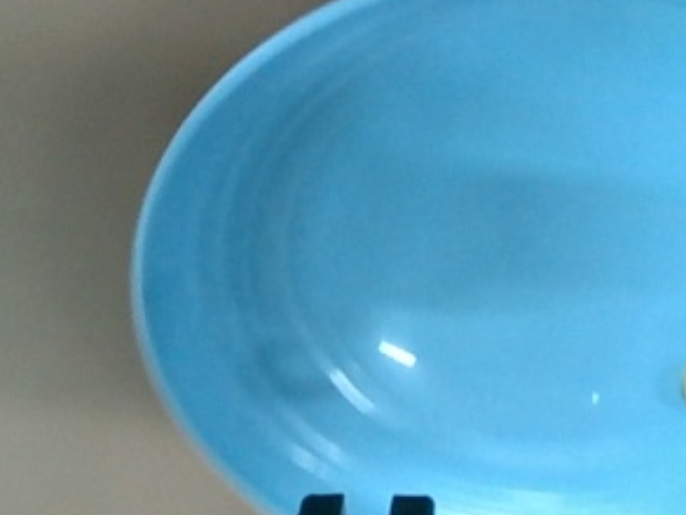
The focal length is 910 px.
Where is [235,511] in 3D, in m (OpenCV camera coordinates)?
(-0.035, 0.084, 0.310)

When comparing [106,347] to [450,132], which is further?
[106,347]

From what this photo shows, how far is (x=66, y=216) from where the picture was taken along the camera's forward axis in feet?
0.79

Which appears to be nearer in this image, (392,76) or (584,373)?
(392,76)

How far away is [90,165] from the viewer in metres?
0.23

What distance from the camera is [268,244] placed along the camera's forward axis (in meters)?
0.23

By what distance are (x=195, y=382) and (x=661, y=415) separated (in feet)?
0.41

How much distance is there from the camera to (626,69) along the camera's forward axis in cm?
18.3

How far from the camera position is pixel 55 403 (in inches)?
11.40

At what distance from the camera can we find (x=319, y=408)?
0.849 ft

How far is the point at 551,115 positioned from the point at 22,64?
12.2 cm

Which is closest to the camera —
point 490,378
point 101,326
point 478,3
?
point 478,3

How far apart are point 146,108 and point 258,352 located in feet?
0.24

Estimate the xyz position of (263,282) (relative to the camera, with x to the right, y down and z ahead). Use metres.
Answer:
(-0.020, 0.006, 0.233)

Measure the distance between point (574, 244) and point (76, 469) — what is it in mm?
186

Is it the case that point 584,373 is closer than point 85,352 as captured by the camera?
Yes

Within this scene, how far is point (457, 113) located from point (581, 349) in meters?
0.08

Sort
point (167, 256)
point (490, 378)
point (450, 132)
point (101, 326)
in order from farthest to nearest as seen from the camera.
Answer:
point (101, 326) → point (490, 378) → point (167, 256) → point (450, 132)

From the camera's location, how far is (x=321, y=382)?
0.832 ft

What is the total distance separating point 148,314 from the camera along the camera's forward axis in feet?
0.74

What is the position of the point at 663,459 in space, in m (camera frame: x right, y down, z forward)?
(0.089, 0.056, 0.249)

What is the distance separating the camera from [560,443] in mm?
253

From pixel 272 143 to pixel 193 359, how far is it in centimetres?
6.7
